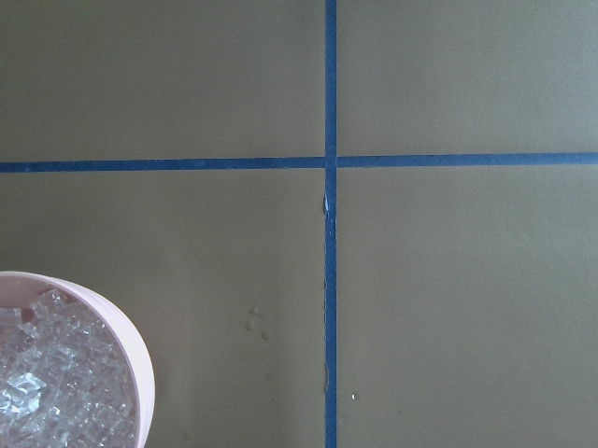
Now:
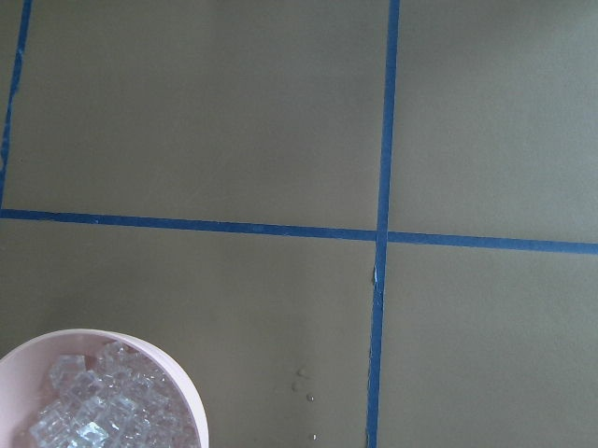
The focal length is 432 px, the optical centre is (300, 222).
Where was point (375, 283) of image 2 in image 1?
[326, 212]
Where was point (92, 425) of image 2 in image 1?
[27, 375]
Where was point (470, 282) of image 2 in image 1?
[426, 203]
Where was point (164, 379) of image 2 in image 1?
[105, 326]
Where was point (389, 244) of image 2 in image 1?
[339, 169]
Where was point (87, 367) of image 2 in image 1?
[24, 320]
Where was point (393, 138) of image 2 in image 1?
[338, 56]
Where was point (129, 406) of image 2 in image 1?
[68, 354]
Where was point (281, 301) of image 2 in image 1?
[229, 239]
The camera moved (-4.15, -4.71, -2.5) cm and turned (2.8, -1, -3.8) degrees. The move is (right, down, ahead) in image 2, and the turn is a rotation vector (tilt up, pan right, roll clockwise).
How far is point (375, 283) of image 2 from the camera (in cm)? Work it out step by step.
In image 1: (326, 212)
Lens distortion: small
With the camera's turn undone = (326, 212) rotated by (-2.8, 1, 3.8) degrees = (333, 235)
Disparity in y = 235 - 283 = -48 px
Pixels from centre = 235 - 222 = 13 px
Depth = (focal length * move down - pixels from centre * move ahead) / disparity = (432 * (-4.71) - 13 * (-2.5)) / (-48) = (-2034.72 - (-32.5)) / (-48) = -2002.22 / (-48) = 41.7 cm
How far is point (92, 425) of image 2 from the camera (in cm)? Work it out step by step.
In image 1: (27, 375)
Lens distortion: small
With the camera's turn undone = (27, 375) rotated by (-2.8, 1, 3.8) degrees = (22, 379)
Disparity in x = 22 - 92 = -70 px
Pixels from centre = 22 - 300 = -278 px
Depth = (focal length * move right - pixels from centre * move ahead) / disparity = (432 * (-4.15) - (-278) * (-2.5)) / (-70) = (-1792.8 - 695) / (-70) = -2487.8 / (-70) = 35.5 cm
